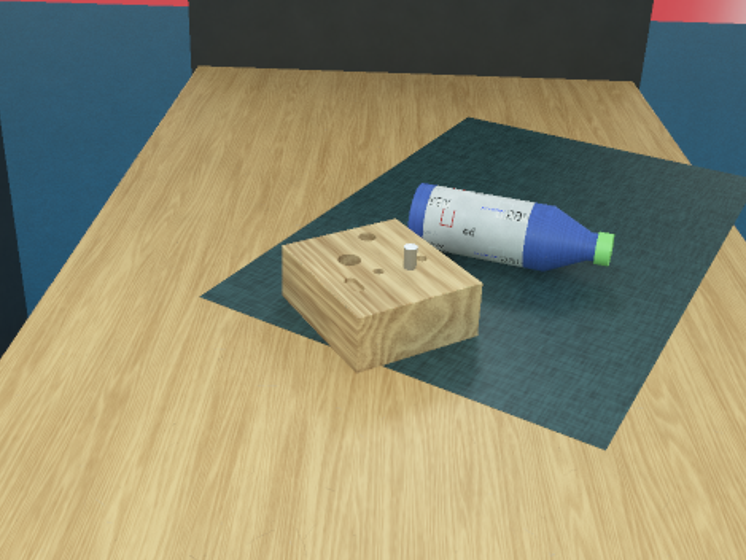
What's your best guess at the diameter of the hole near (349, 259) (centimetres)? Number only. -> 2
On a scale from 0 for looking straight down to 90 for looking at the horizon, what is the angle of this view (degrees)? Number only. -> 60
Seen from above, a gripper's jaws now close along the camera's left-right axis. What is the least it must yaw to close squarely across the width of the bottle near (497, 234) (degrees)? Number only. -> 72
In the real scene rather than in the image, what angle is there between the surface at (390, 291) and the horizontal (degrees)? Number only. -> 0
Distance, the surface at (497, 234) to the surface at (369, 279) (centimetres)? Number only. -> 16
